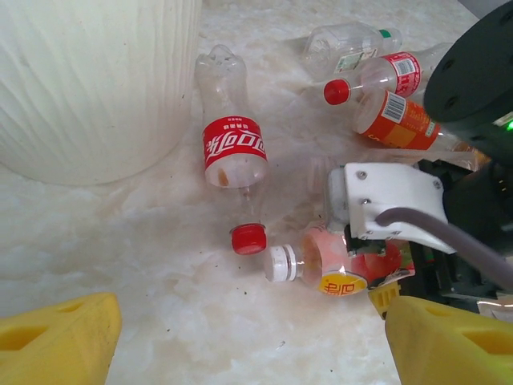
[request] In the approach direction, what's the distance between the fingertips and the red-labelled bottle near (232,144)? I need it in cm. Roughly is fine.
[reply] 21 cm forward.
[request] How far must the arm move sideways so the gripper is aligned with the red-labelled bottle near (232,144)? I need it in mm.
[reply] About 19 mm left, I think.
